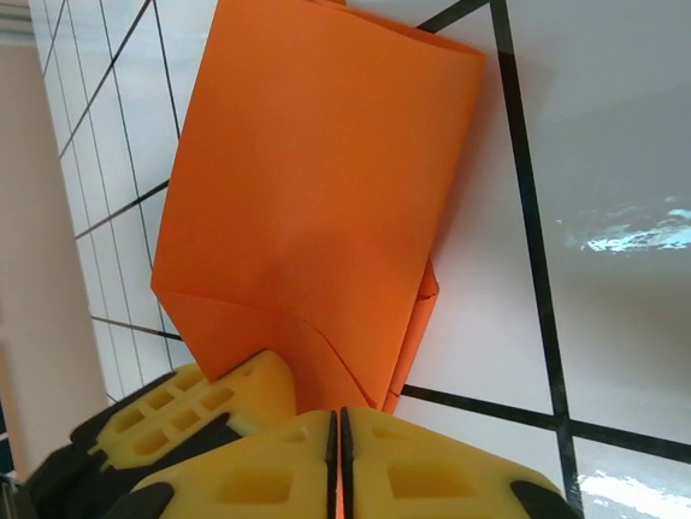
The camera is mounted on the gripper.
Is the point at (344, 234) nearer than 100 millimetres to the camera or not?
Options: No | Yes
No
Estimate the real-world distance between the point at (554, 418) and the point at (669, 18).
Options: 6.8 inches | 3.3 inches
3.3 inches
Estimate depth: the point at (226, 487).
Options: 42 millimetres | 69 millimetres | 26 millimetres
69 millimetres
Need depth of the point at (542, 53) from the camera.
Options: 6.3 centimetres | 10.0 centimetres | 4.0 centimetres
10.0 centimetres
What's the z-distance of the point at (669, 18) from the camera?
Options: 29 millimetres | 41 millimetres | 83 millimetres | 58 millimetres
83 millimetres
